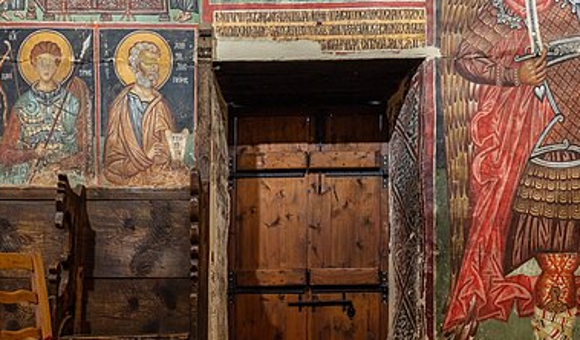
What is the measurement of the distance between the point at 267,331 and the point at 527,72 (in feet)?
6.54

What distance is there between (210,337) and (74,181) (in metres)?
1.07

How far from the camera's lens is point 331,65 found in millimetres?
5877

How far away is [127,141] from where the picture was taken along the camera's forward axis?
5.70 m

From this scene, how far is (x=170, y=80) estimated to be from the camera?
5.73m

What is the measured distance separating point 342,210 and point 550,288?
1.25 meters

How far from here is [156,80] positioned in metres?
5.72

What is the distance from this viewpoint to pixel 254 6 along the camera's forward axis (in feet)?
18.9

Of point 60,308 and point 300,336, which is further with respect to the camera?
point 300,336

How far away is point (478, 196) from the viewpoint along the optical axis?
5794 mm

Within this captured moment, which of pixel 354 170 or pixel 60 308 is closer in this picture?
pixel 60 308

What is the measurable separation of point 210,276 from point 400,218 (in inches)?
43.7

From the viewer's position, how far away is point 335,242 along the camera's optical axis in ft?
21.1

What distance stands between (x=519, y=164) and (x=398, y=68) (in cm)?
77

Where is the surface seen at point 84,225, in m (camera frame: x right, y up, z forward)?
(-1.01, -0.28, 5.51)

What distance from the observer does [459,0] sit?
230 inches

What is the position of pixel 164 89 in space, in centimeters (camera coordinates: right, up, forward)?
(-64, 41, 573)

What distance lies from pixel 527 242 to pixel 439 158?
1.96 ft

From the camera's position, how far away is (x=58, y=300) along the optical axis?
196 inches

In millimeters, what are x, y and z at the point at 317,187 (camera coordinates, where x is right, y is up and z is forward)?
(153, -99, 6441)
